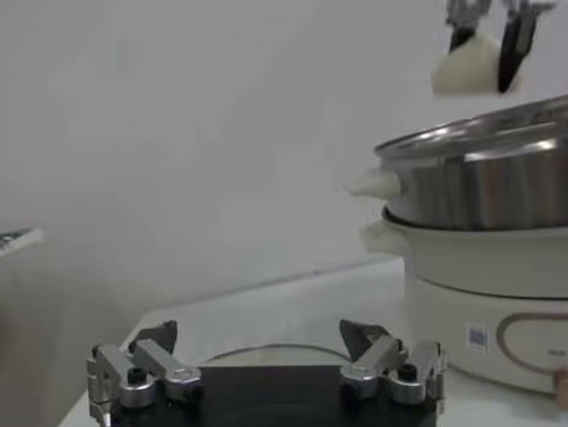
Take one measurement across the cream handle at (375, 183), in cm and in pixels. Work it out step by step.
Actual size ≈ 4.5 cm
Edges: (354, 180), (401, 187)
Size in pixels = sqrt((401 - 354)^2 + (187 - 180)^2) = 48 px
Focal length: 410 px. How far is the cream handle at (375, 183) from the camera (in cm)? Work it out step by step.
Depth = focal length * actual size / size in pixels = 410 * 4.5 / 48 = 38.4 cm
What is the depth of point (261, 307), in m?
0.672
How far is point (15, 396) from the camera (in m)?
0.917
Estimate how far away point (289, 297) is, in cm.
68.3
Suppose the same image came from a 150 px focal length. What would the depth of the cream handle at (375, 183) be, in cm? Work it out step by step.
Depth = focal length * actual size / size in pixels = 150 * 4.5 / 48 = 14.1 cm
